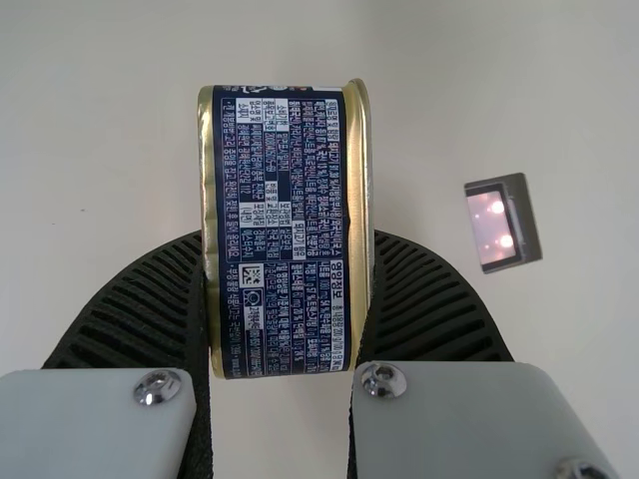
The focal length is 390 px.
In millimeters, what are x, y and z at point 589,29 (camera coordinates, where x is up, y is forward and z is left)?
(161, 298, -207)

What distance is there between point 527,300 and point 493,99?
0.459 ft

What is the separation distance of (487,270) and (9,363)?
271 mm

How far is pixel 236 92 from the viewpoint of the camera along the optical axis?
0.10 metres

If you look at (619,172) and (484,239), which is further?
(619,172)

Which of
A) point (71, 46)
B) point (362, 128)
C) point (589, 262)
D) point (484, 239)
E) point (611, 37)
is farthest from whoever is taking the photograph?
point (611, 37)

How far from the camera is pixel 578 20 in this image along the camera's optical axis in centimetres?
29.5

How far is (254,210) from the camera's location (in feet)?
0.34

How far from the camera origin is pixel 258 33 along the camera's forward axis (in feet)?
0.73

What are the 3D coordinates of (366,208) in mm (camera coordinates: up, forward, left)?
(8, 106, -13)

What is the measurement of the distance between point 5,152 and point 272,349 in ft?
0.57

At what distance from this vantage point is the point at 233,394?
21.0 cm

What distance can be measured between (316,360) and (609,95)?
12.96 inches

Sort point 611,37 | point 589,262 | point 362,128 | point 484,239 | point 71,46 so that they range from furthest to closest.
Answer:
point 611,37 > point 589,262 > point 484,239 > point 71,46 > point 362,128

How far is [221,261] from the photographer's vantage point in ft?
0.33

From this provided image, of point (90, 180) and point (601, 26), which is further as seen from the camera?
point (601, 26)

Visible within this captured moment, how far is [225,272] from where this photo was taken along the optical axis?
0.334 ft

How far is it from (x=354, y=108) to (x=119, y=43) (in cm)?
16.5

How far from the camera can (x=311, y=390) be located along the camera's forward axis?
0.723ft

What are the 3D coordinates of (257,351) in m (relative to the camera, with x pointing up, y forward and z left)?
(-0.030, 0.105, 0.017)

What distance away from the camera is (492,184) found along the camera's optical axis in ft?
0.87

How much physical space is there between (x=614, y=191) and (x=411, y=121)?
0.17 meters

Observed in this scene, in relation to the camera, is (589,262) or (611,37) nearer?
(589,262)
